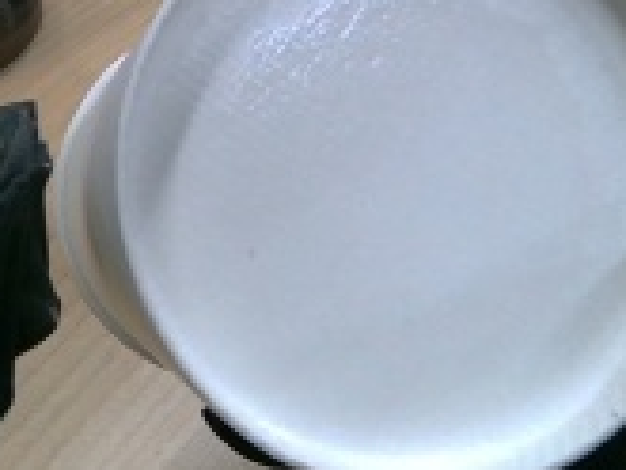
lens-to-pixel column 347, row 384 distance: 3 in.
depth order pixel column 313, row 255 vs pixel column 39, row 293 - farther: Pixel column 39, row 293.
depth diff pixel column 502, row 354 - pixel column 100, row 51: -9 in.
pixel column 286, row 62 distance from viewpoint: 3 in.
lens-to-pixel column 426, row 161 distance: 3 in.
